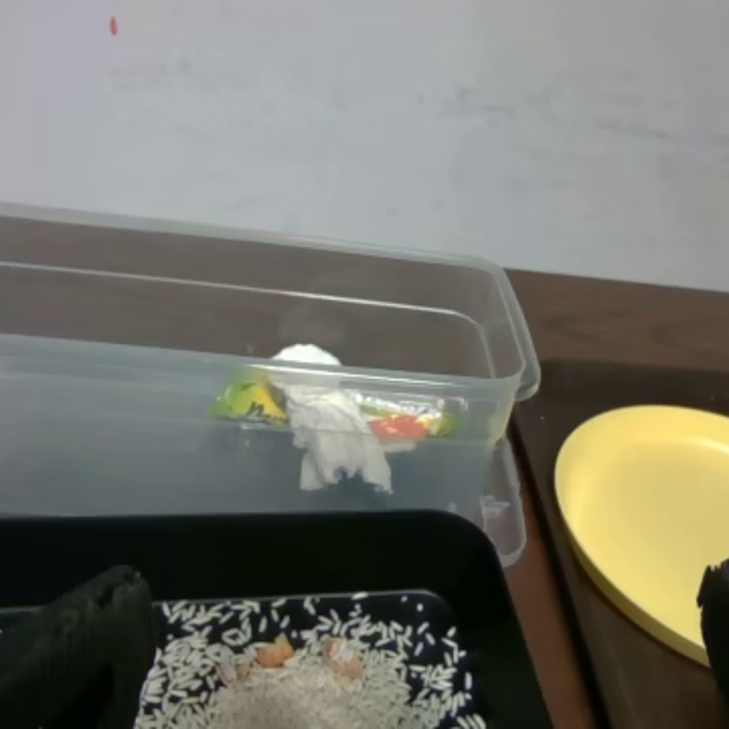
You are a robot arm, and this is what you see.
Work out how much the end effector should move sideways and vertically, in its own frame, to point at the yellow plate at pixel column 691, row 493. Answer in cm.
Right 15.0 cm, then down 15.4 cm.
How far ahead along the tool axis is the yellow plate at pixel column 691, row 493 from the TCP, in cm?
22.8 cm.
